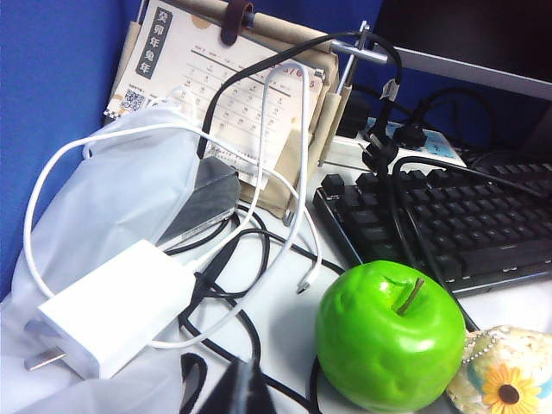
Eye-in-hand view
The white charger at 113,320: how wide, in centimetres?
4.9
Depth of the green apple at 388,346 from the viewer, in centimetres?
19.3
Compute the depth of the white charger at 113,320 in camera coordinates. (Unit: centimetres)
19.5
